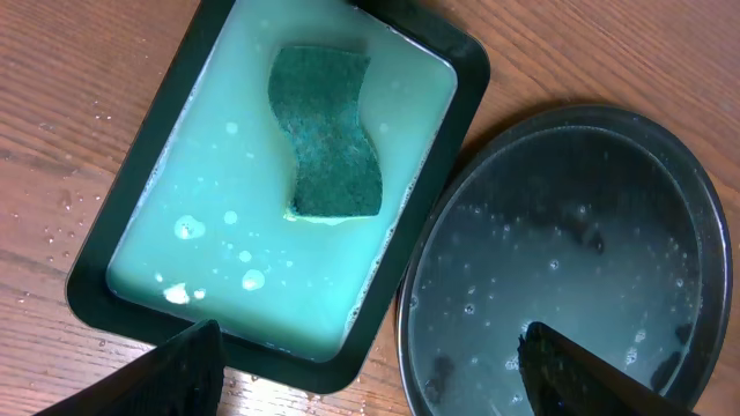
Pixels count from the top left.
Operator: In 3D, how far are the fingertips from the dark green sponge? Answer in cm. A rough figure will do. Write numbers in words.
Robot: Eighteen centimetres
